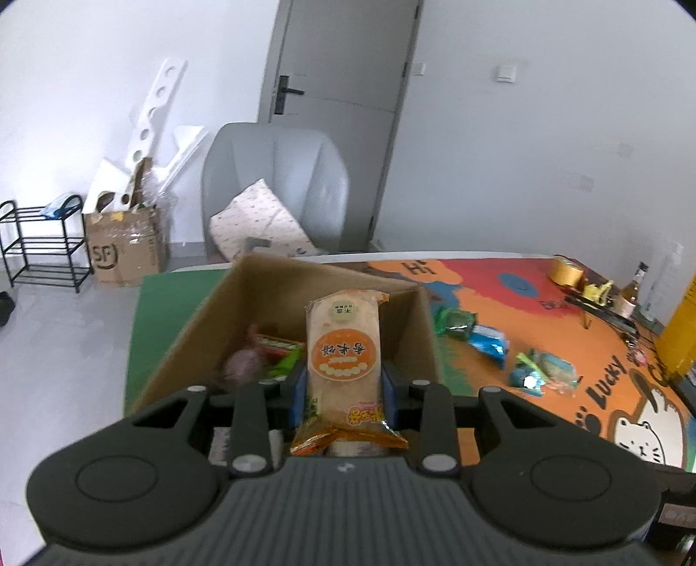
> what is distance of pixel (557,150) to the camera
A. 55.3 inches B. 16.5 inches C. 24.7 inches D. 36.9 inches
D
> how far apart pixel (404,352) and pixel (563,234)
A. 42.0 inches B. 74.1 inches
A
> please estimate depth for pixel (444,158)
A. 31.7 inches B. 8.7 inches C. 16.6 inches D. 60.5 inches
D
